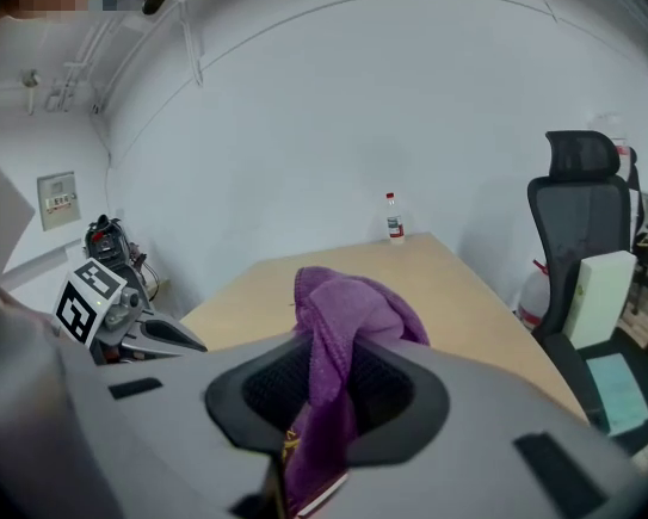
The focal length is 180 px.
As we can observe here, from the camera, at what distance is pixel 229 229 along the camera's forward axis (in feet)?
3.623

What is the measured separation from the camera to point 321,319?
0.098m

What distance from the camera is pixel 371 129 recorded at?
723 millimetres

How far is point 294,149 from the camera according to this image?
84.0 centimetres

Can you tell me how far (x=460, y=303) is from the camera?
0.348 metres

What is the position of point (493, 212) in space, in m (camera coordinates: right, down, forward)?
(0.899, -0.229, 0.716)

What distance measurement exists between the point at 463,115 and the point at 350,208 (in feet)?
2.522

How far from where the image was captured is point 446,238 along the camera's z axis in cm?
82.8

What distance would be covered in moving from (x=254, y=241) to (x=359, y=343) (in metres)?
1.106

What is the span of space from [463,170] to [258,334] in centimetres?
110.0

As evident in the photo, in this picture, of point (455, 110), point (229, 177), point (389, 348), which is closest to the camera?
point (389, 348)

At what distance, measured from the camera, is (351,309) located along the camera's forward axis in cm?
10.2

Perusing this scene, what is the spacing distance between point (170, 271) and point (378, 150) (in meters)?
2.008

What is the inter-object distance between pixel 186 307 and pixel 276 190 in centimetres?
155.5

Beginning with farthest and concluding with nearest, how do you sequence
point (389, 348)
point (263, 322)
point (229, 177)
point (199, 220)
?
point (199, 220), point (229, 177), point (263, 322), point (389, 348)

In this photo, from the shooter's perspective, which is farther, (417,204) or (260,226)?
(260,226)

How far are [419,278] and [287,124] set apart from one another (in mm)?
958

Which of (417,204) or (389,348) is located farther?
(417,204)

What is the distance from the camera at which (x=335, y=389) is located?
3.77 inches

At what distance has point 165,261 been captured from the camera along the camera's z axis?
1428 mm

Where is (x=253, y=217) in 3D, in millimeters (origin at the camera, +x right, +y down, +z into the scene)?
(-430, -250, 1034)

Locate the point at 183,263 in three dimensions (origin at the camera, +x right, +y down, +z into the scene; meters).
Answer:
(-1.230, 0.051, 1.348)
